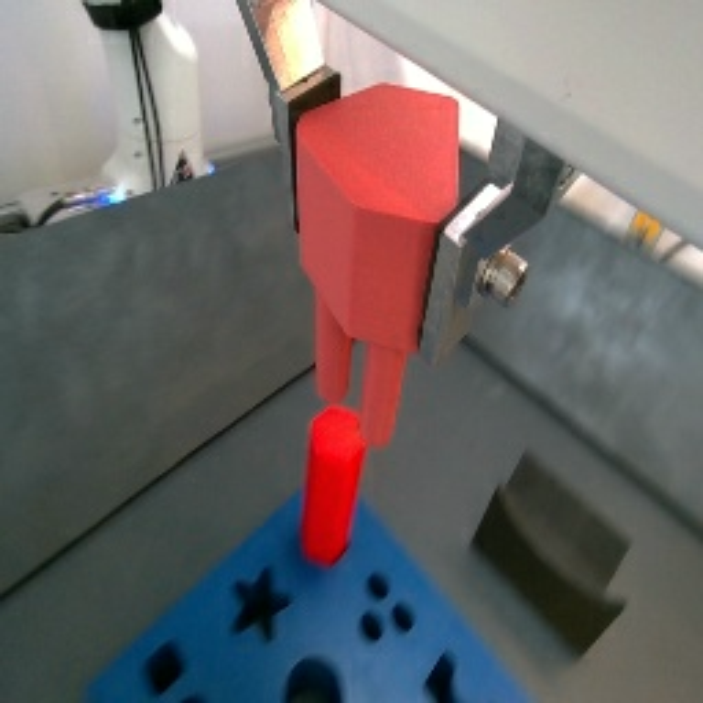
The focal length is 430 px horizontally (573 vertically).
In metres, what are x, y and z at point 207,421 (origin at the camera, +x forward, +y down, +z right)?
(0.468, 0.055, -0.148)

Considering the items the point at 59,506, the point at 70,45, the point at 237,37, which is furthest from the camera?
the point at 237,37

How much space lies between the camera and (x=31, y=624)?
34.3cm

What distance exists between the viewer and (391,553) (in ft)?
1.221

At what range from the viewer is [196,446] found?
1.508 feet

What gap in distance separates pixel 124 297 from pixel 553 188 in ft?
1.393

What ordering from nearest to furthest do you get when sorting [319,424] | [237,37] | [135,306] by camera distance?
[319,424] → [135,306] → [237,37]

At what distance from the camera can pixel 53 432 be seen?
0.378 m

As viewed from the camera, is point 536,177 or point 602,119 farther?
point 536,177

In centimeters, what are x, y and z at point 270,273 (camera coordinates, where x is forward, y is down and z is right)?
(52.9, -7.5, -9.0)

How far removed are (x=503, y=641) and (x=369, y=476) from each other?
0.578 ft

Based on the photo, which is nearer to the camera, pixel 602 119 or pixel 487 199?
pixel 602 119

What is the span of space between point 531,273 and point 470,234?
584 mm

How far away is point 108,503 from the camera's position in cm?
40.1

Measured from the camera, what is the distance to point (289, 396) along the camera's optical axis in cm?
53.4

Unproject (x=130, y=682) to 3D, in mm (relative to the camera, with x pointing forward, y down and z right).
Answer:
(287, 166, -144)

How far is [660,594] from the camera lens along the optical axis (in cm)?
44.5

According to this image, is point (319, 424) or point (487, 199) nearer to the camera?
point (487, 199)

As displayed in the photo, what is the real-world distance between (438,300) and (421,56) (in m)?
0.046

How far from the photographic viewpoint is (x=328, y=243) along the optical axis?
0.419 feet

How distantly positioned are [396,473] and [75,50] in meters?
0.766

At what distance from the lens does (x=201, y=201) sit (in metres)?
0.480

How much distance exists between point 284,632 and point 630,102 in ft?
1.081
